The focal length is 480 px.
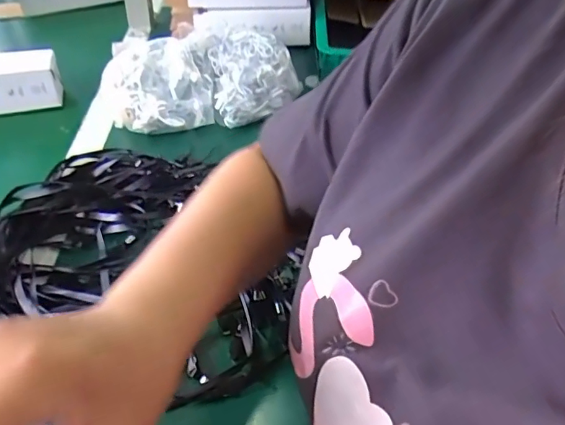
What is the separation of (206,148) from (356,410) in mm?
470

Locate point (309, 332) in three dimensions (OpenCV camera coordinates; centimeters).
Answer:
(1.4, 6.3, 25.4)

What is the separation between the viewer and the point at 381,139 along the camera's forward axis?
263 mm

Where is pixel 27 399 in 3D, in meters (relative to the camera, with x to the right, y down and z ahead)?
(-0.085, 0.062, 0.158)

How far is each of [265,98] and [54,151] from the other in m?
0.31

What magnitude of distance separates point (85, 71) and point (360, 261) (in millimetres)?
1039

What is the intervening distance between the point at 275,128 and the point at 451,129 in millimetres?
175

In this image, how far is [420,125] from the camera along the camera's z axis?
0.816 ft

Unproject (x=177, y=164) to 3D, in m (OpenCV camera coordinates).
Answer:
(-0.128, -0.058, 0.587)

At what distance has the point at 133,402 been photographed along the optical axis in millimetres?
190

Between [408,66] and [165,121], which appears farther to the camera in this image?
[165,121]

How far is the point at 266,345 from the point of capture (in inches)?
17.21

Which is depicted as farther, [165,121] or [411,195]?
[165,121]

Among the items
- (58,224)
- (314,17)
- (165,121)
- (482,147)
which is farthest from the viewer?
(314,17)

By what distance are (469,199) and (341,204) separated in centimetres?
8.1

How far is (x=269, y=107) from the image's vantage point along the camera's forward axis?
690 mm

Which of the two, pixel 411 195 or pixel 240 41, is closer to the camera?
pixel 411 195

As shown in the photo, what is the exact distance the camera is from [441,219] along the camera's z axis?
0.22m

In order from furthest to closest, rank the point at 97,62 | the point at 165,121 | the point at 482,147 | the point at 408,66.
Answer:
the point at 97,62 → the point at 165,121 → the point at 408,66 → the point at 482,147

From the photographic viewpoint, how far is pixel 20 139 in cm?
68.0

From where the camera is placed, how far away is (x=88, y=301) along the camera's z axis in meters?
0.44

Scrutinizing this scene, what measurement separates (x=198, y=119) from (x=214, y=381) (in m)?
0.37

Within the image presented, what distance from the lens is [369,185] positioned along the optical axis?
265 mm
